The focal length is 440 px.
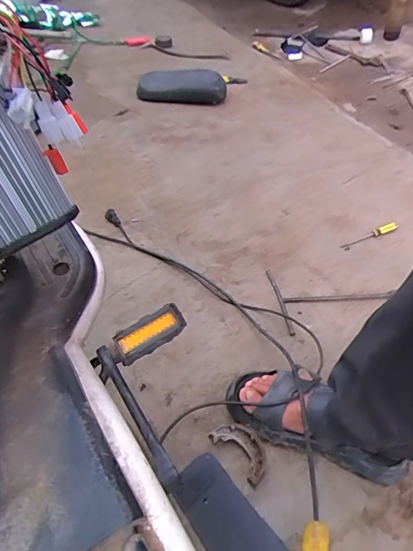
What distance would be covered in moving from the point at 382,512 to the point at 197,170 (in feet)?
3.115

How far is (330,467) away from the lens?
2.196 feet

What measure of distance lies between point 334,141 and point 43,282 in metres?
1.269

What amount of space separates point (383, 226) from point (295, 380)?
0.591 m

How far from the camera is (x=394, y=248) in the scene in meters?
1.069

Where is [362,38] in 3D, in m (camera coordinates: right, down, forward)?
(0.744, -1.132, 2.105)

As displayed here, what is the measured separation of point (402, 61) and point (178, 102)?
3.549 feet

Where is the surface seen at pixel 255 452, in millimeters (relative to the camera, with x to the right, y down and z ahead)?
(75, 267, 667)

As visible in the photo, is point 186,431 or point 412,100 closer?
point 186,431

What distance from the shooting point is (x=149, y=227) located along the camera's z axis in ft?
3.510

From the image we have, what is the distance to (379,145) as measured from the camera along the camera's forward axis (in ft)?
4.898

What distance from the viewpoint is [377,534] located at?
2.016 ft

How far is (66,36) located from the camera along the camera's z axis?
188.3 cm

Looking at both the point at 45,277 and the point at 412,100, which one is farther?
the point at 412,100

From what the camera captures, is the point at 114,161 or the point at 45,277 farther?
the point at 114,161

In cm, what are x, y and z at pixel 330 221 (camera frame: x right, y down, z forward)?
(31.8, -14.0, 113.1)

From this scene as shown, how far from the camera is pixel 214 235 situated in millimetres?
1067

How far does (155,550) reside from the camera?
0.237 m

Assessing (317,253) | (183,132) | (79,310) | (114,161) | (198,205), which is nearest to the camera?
(79,310)

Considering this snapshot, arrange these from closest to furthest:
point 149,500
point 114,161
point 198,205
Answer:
point 149,500, point 198,205, point 114,161

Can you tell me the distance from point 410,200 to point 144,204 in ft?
2.426

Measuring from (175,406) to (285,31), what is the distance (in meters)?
2.196

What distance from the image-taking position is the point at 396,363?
507 millimetres
